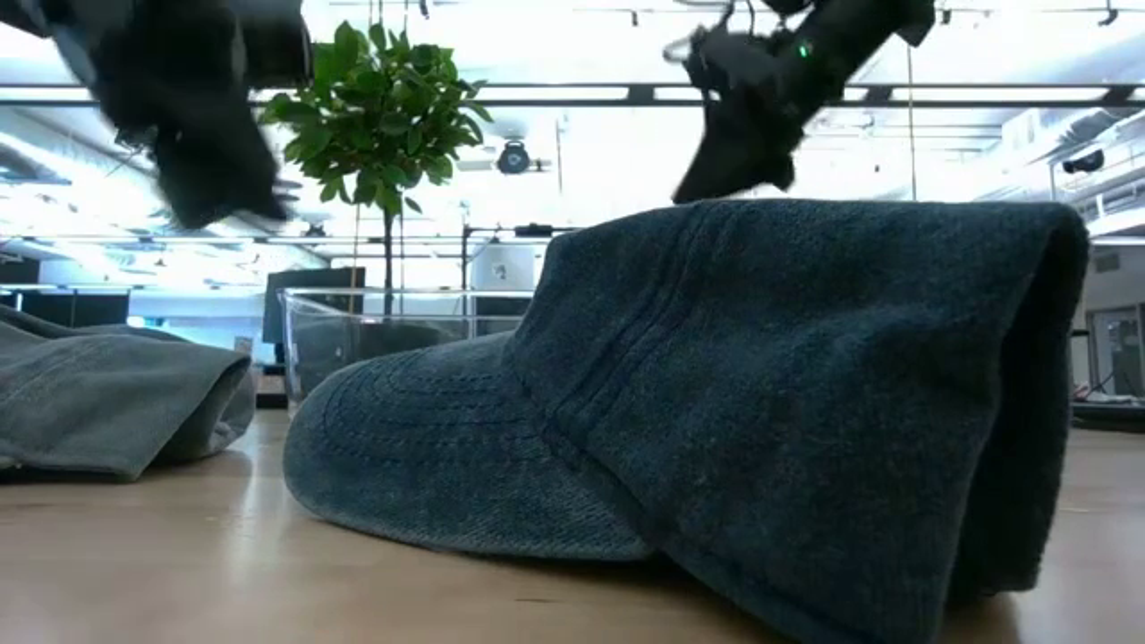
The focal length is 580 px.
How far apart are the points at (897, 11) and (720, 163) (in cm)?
15.7
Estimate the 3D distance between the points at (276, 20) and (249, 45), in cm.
2.1
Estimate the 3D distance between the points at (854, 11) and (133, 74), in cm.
42.8
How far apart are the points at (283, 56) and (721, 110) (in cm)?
28.2
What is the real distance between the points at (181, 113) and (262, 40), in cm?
9.4
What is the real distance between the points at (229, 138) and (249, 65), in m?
0.101
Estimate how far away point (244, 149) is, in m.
0.260
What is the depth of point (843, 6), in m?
0.408
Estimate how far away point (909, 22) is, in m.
0.418
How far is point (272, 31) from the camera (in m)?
0.320
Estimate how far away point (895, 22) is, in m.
0.415
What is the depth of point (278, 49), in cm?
32.9
